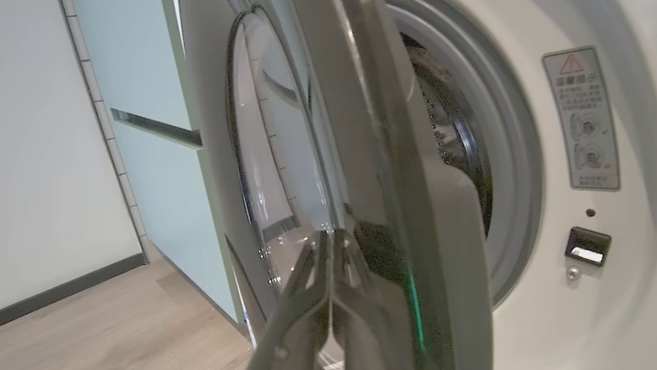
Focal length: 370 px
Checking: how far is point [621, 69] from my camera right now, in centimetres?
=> approximately 16.0 centimetres
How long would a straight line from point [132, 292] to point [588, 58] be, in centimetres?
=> approximately 115.9 centimetres
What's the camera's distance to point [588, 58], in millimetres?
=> approximately 172 millimetres
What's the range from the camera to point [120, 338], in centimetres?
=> approximately 86.2 centimetres
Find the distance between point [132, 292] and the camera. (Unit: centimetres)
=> approximately 102.6 centimetres
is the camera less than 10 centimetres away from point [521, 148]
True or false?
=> false
